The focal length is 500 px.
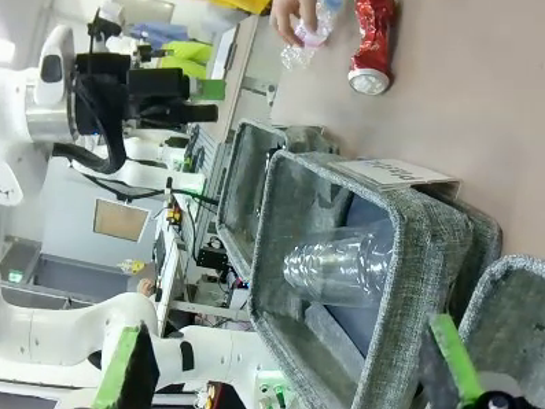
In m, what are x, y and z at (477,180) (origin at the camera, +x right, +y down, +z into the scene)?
(0.177, -0.020, 0.407)

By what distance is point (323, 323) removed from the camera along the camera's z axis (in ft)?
1.975

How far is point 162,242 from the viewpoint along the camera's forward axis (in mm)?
2864

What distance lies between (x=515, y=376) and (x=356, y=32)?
0.560m

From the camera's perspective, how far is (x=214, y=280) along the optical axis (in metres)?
2.722

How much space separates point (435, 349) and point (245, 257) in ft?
2.175

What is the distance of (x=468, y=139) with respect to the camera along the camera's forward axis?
42.6cm

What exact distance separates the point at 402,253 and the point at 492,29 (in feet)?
0.781

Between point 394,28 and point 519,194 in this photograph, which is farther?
point 394,28

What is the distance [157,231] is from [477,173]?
278.8 cm

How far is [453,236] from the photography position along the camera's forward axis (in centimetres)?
35.2

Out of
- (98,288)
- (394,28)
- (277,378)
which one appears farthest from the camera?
(98,288)

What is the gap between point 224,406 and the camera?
2332mm

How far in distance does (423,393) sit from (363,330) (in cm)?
13.7

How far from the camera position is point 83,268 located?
5576mm

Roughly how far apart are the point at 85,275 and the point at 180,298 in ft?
11.295

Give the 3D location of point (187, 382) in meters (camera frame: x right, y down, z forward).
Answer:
(-0.169, 0.353, 0.941)

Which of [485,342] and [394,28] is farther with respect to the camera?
[394,28]

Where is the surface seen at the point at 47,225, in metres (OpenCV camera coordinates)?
(-2.517, 0.242, 5.207)

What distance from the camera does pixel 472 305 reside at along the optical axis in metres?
0.261

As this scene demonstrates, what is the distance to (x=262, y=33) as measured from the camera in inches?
94.34

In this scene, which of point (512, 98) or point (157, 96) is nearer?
point (512, 98)

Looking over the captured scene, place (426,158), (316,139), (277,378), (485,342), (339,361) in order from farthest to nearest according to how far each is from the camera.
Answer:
1. (277,378)
2. (316,139)
3. (339,361)
4. (426,158)
5. (485,342)
